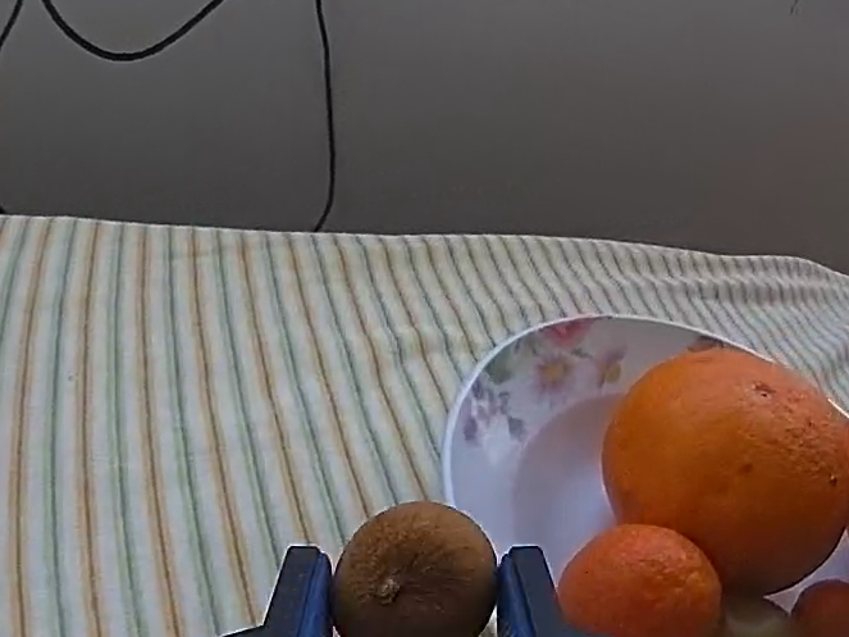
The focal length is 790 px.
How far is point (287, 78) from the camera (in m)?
0.454
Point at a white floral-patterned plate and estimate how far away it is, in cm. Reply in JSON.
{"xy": [533, 409], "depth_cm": 23.0}
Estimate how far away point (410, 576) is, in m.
0.112
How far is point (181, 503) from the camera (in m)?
0.200
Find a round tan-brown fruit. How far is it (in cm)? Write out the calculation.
Pixel: (412, 588)
Edge pixels: (344, 551), (485, 622)
Span in the image = sqrt((485 - 344)**2 + (622 - 551)**2) = 158 px
Actual span ~ 2.4 cm
Depth = focal length * actual span / span in the image = 790 * 2.4 / 158 = 12.0 cm
